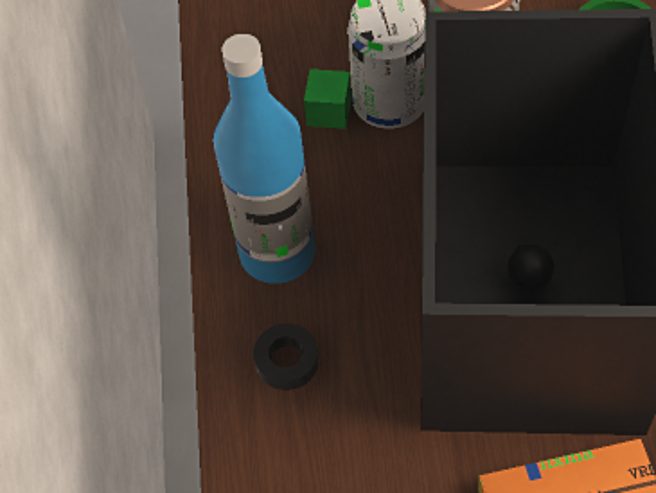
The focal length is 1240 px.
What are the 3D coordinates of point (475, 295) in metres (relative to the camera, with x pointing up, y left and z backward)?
(-0.047, -0.141, -1.190)

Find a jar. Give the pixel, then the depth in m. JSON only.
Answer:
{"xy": [387, 56], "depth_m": 1.203}

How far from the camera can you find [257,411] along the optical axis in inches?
44.99

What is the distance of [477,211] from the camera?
4.069 ft

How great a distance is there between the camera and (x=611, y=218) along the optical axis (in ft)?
4.024

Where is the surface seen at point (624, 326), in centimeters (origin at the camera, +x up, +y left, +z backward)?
(-6.0, -22.3, -93.8)

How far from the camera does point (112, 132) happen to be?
68.17 inches

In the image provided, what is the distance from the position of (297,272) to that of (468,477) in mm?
261

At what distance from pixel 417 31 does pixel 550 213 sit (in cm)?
22.1

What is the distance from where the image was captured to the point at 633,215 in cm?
113.9

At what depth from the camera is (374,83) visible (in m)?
1.240

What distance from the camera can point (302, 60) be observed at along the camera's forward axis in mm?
1360

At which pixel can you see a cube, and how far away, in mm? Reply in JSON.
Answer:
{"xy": [328, 98], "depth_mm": 1277}

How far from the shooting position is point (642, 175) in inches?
43.17
